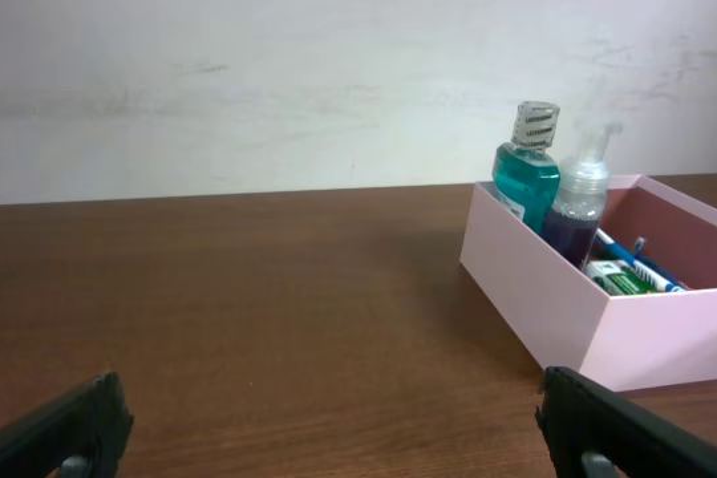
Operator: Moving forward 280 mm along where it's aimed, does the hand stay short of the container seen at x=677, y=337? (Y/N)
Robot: N
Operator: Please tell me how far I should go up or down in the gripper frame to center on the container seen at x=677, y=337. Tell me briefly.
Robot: Move the gripper 116 mm down.
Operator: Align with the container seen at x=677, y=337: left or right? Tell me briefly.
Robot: Easy: right.
